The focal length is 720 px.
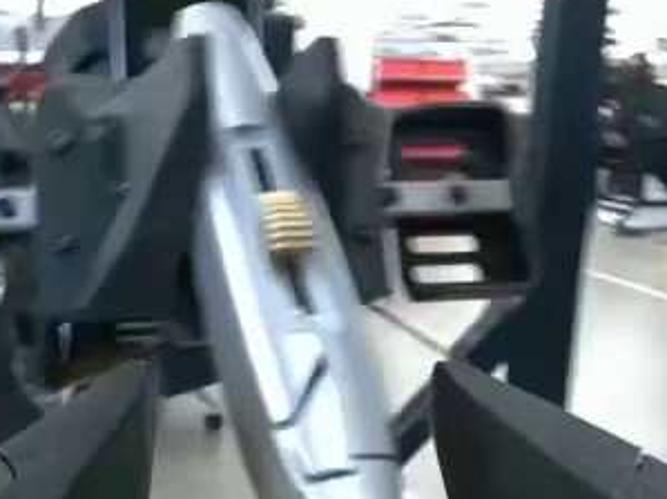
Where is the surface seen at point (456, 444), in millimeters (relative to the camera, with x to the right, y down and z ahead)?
(16, 26, 98)

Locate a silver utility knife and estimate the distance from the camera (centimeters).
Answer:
[279, 373], 12.3 centimeters

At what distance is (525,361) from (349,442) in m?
0.420

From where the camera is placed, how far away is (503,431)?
8.5cm

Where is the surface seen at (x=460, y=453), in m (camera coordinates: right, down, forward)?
(0.016, 0.027, 0.096)

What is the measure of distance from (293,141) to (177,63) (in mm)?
30

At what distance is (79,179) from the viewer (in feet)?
0.542

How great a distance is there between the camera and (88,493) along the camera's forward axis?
65 millimetres

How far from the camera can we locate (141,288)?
0.148 metres

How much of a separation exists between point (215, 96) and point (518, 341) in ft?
1.363

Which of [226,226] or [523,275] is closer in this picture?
[226,226]

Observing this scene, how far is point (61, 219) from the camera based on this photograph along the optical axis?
0.546ft

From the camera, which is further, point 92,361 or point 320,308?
point 92,361

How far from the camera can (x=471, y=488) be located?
9.3 centimetres

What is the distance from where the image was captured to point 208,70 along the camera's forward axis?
141 millimetres

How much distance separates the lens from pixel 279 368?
0.123m

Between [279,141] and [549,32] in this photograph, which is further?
[549,32]

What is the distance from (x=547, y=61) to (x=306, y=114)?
0.373m
